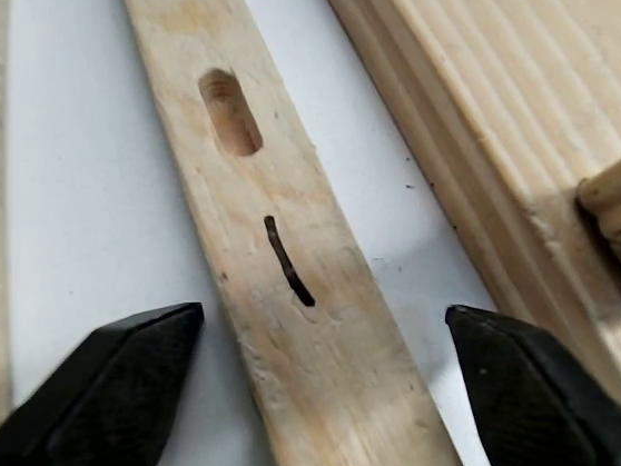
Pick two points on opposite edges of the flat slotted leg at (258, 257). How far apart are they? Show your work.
Actual span ~ 3.8 cm
Edge pixels: (213, 278), (343, 219)
Apparent span = sqrt((343 - 213)**2 + (278 - 219)**2) = 143 px
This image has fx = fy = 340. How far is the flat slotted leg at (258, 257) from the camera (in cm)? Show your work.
Distance from the camera = focal length * actual span / apparent span = 340 * 3.8 / 143 = 9.0 cm
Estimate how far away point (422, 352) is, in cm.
10.1
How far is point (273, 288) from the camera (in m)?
0.084
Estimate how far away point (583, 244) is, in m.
0.089
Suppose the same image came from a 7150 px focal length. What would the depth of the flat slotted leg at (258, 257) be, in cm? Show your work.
Distance from the camera = focal length * actual span / apparent span = 7150 * 3.8 / 143 = 190.0 cm
